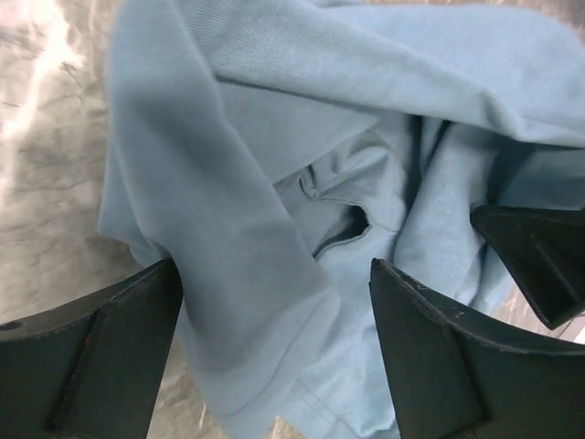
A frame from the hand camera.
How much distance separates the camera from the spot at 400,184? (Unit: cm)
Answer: 22.9 cm
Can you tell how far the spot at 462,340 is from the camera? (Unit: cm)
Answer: 7.0 cm
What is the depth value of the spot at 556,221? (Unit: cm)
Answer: 18.3 cm
